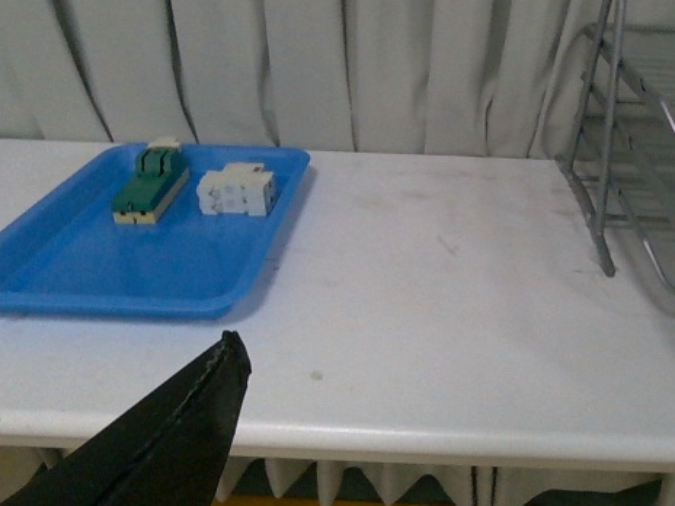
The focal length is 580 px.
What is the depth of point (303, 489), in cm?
103.8
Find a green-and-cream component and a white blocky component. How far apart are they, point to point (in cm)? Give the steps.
Green-and-cream component: at (150, 185), depth ≈ 66.4 cm
White blocky component: at (236, 191), depth ≈ 65.3 cm
Gap across the image ≈ 10.3 cm
Depth gap = 66.4 - 65.3 = 1.1 cm
Straight-line distance = sqrt(gap across the image^2 + depth gap^2) = sqrt(10.3^2 + 1.1^2) = 10.4 cm
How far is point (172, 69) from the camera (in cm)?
74.4
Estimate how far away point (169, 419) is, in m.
0.077
